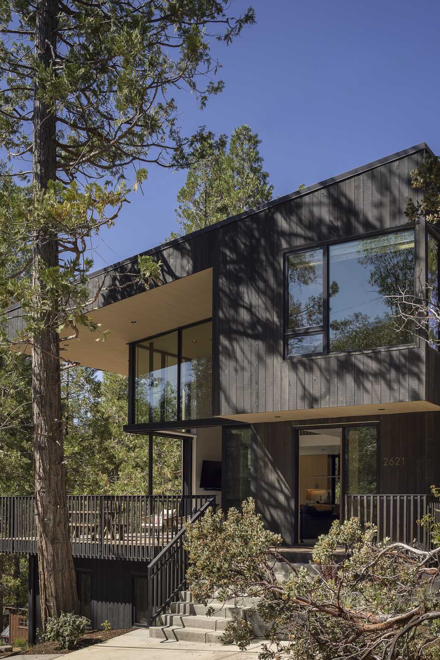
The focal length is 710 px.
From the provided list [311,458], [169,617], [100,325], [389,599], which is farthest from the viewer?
[311,458]

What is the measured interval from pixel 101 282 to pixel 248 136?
16.4 meters

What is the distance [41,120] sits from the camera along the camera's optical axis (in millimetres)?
13352

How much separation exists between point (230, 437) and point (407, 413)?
392 centimetres

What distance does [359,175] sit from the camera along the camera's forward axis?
1102 centimetres

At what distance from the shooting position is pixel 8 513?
611 inches

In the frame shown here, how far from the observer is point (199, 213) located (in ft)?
96.5

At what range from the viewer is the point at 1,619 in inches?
922

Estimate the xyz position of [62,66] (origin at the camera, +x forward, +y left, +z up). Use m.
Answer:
(12.76, 2.82, 4.72)

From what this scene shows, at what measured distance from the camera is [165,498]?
1262 centimetres

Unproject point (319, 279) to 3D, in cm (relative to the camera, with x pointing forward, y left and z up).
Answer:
(1129, -159, 80)

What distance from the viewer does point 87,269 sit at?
1143 centimetres

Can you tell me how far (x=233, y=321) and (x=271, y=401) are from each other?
1.61 metres

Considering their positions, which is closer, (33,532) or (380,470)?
(380,470)

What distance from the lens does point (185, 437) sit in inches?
709

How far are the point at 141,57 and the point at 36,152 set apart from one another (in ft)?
8.82

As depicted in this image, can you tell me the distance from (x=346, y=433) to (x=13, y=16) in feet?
33.5

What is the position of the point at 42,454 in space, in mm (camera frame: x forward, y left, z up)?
(12594, 3138, -2196)

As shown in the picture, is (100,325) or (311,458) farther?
(311,458)

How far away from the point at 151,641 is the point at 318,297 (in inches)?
225

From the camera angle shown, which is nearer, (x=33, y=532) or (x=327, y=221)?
(x=327, y=221)

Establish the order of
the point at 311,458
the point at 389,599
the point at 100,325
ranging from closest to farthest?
the point at 389,599 → the point at 100,325 → the point at 311,458

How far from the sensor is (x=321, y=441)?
50.8 ft
